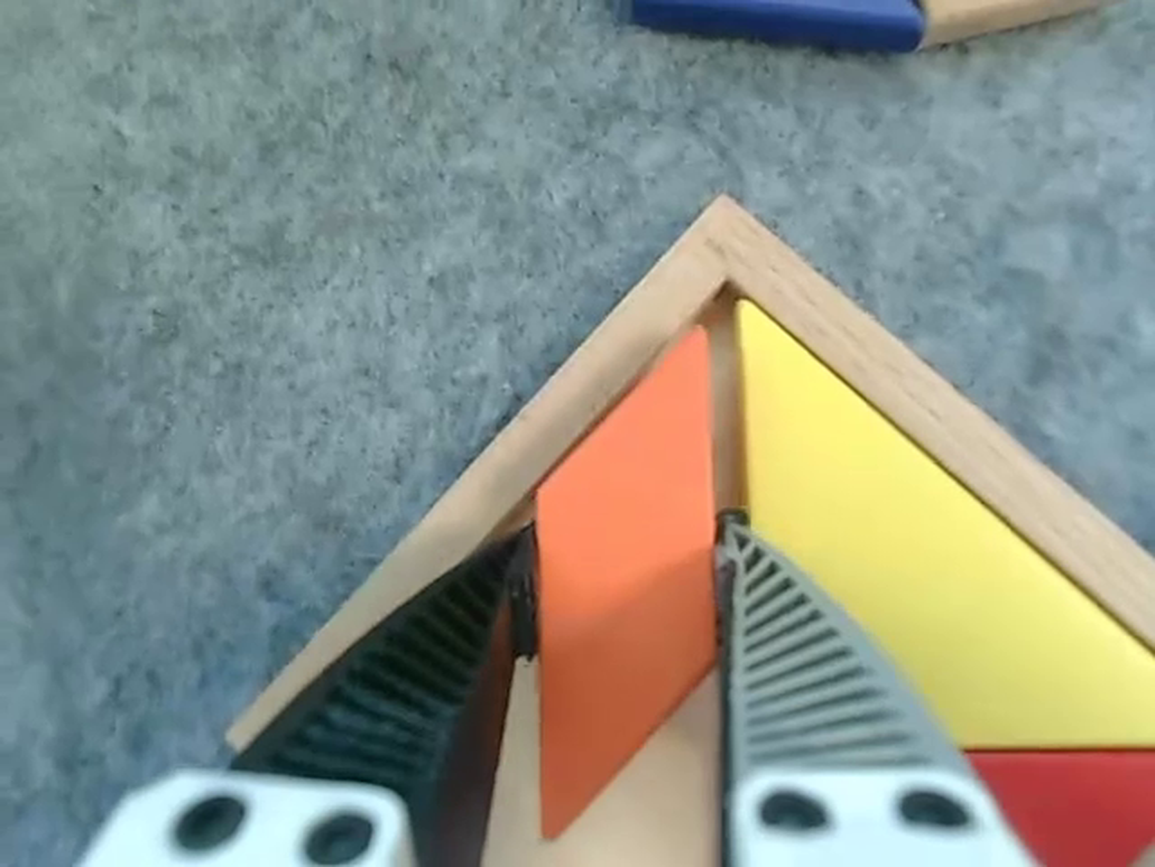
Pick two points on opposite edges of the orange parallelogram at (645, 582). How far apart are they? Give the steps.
True size ≈ 2.6 cm
Opposite edges: (536, 582), (711, 582)
Size in the image = 711 - 536 = 175 px
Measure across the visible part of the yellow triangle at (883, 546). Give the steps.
True size ≈ 7.0 cm
Opposite edges: (745, 423), (1110, 747)
Size in the image = √((1110 - 745)² + (747 - 423)²) = 488 px
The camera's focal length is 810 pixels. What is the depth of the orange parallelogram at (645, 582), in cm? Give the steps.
Depth = focal length × true size / size in the image = 810 × 2.6 / 175 = 12.0 cm
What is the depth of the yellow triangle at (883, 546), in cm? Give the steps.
Depth = focal length × true size / size in the image = 810 × 7.0 / 488 = 11.6 cm
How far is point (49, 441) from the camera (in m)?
0.150
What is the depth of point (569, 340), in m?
0.141
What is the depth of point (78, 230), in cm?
15.3
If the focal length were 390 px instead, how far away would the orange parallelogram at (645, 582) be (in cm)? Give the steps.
Depth = focal length × true size / size in the image = 390 × 2.6 / 175 = 5.8 cm
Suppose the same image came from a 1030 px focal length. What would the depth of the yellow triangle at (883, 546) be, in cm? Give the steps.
Depth = focal length × true size / size in the image = 1030 × 7.0 / 488 = 14.8 cm
